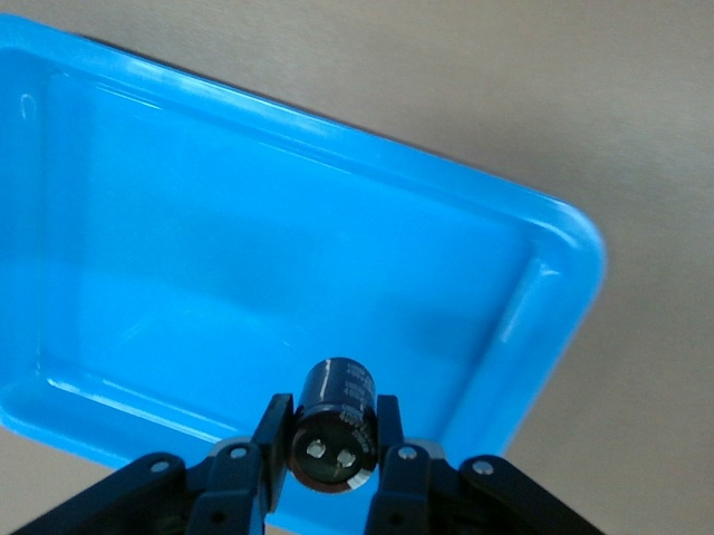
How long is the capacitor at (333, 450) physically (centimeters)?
5.0

